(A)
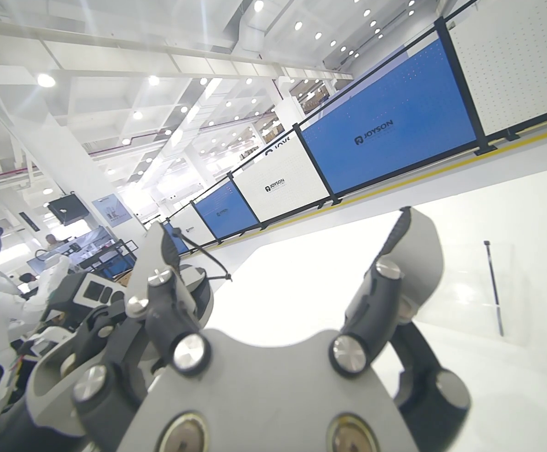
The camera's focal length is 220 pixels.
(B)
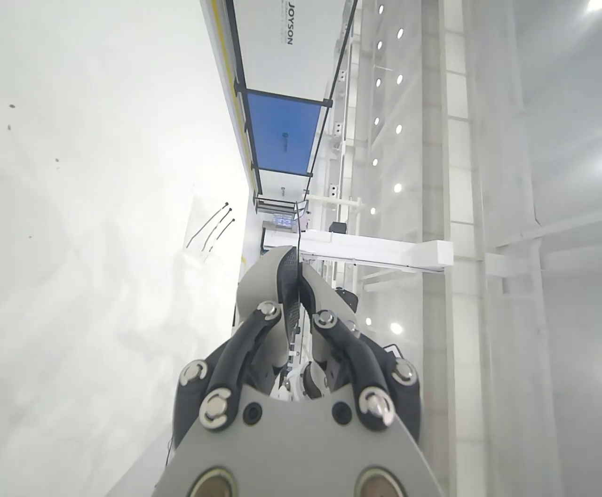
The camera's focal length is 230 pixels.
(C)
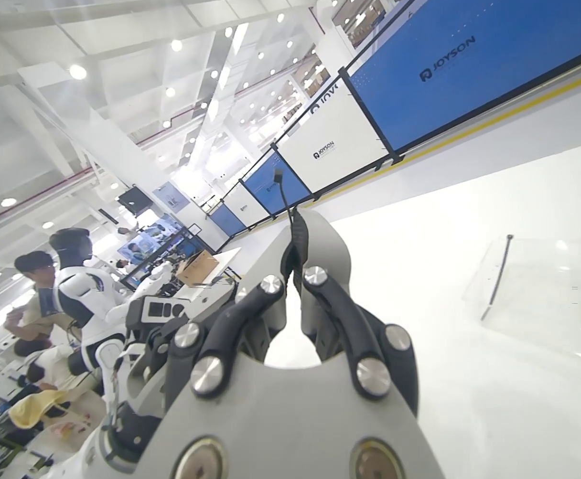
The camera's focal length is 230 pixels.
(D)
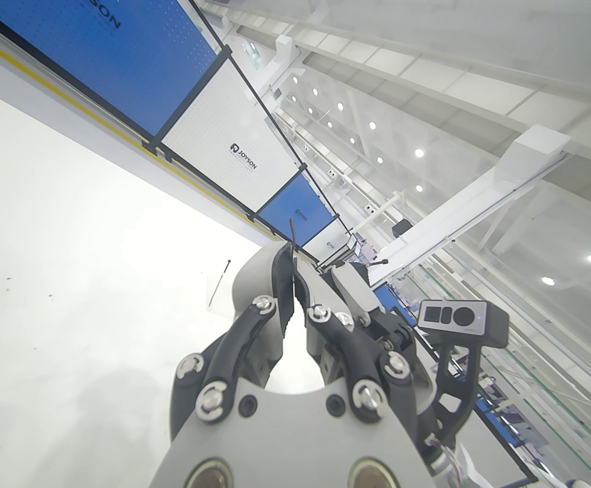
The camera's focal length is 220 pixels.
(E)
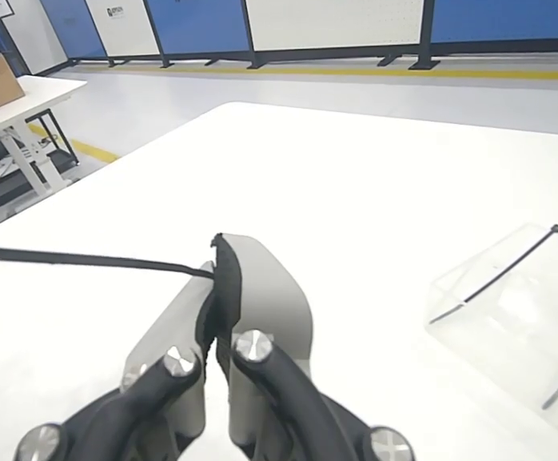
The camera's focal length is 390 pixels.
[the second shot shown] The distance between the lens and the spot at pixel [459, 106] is 318 cm.
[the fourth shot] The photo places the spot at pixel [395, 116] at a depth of 376 cm.
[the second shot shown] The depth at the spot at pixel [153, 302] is 26 cm.
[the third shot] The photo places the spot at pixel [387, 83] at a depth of 189 cm.
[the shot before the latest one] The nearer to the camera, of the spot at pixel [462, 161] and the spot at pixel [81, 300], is the spot at pixel [81, 300].
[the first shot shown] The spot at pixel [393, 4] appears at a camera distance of 477 cm.
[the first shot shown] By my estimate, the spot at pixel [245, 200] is 340 cm from the camera.
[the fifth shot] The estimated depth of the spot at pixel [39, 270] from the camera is 39 cm.
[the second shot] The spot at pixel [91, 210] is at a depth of 16 cm.
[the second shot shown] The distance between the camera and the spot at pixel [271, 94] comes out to 208 cm.
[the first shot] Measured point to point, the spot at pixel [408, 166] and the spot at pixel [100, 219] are 583 cm apart.
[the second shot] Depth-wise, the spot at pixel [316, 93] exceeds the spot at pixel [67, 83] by 188 cm.
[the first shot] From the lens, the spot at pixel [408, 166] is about 207 cm away.
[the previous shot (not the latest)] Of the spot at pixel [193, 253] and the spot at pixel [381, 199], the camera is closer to the spot at pixel [193, 253].
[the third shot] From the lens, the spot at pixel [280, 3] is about 441 cm away.
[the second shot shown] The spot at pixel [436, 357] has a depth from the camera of 305 cm.
